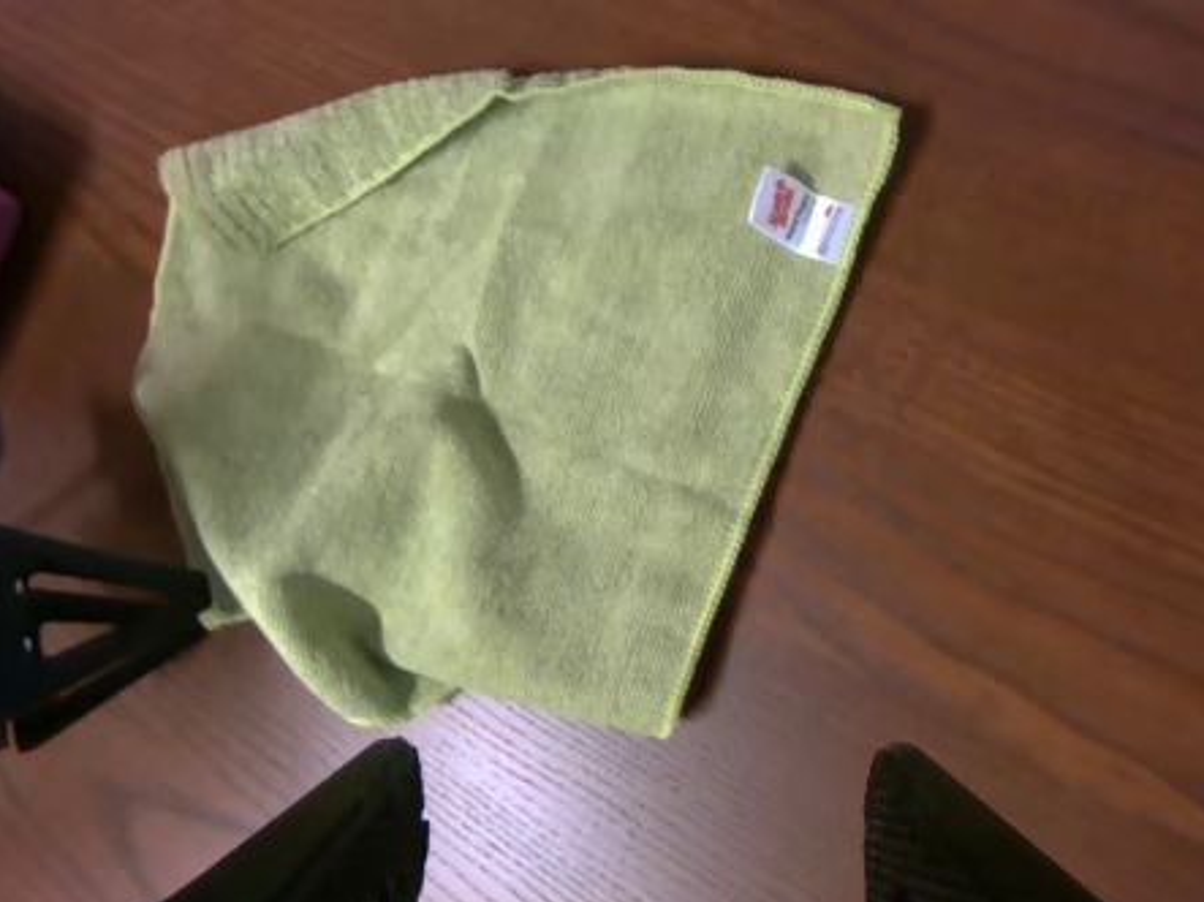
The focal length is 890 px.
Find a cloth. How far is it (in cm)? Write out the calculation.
Pixel: (487, 340)
Opposite edges: (496, 695), (524, 79)
Apparent size = √((524 - 496)² + (695 - 79)²) = 617 px
True size ≈ 23.9 cm
Depth = focal length × true size / apparent size = 890 × 23.9 / 617 = 34.5 cm
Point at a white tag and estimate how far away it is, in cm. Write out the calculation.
Pixel: (800, 218)
Opposite edges: (755, 196), (846, 239)
Apparent size = √((846 - 755)² + (239 - 196)²) = 101 px
True size ≈ 3.6 cm
Depth = focal length × true size / apparent size = 890 × 3.6 / 101 = 31.7 cm
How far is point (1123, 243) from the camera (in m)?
0.281
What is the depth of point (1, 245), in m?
0.425
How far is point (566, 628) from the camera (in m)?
0.325
